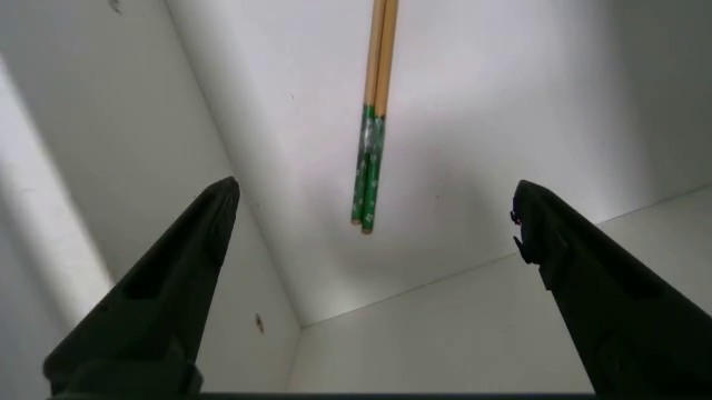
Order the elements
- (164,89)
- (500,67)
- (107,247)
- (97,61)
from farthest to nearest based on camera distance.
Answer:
1. (500,67)
2. (164,89)
3. (97,61)
4. (107,247)

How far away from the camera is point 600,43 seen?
0.702 feet

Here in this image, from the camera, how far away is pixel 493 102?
0.729 ft

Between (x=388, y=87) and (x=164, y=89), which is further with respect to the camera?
(x=388, y=87)

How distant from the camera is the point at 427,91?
0.22 metres

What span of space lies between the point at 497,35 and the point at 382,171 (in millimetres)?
107

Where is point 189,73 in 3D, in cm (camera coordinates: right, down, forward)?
(-9.9, -7.7, 22.0)

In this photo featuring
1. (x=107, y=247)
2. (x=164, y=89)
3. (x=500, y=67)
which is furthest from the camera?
(x=500, y=67)

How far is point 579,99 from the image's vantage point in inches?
8.65

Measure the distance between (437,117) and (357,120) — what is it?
50mm

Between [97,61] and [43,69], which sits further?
[97,61]

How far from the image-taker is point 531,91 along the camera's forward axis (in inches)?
8.67

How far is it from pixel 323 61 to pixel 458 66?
0.08m

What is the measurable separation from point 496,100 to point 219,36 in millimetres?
176

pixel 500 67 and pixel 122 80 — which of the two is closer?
pixel 122 80

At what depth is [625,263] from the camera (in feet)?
0.28

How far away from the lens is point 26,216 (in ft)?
0.31

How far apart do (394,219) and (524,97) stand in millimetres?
110

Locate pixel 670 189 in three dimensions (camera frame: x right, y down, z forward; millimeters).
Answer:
(203, -7, 227)

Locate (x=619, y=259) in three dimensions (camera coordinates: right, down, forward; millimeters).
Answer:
(64, 14, 85)

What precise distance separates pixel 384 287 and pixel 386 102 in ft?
0.40

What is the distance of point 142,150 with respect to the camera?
14.1cm

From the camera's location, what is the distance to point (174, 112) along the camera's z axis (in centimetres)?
18.0
